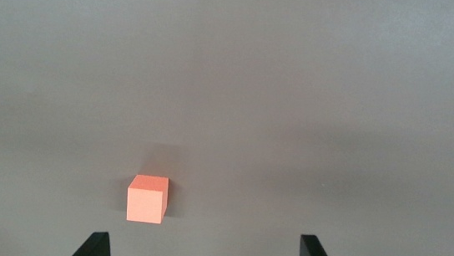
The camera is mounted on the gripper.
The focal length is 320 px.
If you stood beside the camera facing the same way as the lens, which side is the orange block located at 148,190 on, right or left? left
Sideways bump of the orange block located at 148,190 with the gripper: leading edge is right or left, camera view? left
